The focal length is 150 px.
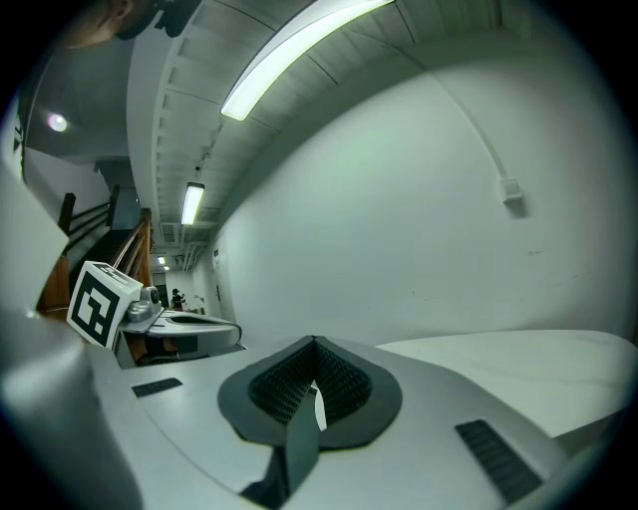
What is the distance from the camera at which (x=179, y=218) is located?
2308mm

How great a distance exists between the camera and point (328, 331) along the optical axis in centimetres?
99.7

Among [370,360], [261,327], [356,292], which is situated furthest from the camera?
[261,327]

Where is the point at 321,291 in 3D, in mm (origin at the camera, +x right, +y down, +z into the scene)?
(41, 193, 1023)

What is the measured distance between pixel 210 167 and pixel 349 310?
2271mm

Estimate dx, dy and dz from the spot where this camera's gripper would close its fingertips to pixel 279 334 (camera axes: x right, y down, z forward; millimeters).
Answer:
(-351, 653, 1295)

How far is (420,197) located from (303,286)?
93.4 cm

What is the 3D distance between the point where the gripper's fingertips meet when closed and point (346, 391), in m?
0.049

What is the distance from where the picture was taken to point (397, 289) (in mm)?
699

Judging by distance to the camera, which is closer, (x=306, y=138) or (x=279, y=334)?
(x=306, y=138)

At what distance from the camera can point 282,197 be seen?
1.257 metres

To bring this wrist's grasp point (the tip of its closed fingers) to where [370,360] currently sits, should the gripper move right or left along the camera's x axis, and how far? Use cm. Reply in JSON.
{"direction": "right", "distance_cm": 3.7}

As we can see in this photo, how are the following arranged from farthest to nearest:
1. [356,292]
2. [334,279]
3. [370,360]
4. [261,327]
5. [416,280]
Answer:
[261,327] > [334,279] > [356,292] > [416,280] > [370,360]

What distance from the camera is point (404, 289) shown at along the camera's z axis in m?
0.676

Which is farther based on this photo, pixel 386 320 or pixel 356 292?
pixel 356 292

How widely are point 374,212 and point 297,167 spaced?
2.583ft

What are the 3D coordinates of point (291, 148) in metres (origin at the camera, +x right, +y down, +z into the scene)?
(-0.217, -1.037, 1.162)

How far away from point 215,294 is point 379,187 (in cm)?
360.9

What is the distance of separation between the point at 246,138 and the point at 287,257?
141.0cm

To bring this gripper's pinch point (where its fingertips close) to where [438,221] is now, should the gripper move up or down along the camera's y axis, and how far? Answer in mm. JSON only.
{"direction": "up", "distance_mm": 242}

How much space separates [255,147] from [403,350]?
223.3 centimetres

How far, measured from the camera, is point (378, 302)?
2.517ft

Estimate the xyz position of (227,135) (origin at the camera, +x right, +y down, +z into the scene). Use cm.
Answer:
(-91.8, -133.7, 116.3)

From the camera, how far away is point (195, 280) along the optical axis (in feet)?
14.997

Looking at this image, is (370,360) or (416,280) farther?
(416,280)

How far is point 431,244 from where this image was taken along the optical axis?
0.586m

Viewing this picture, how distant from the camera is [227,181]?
1915 millimetres
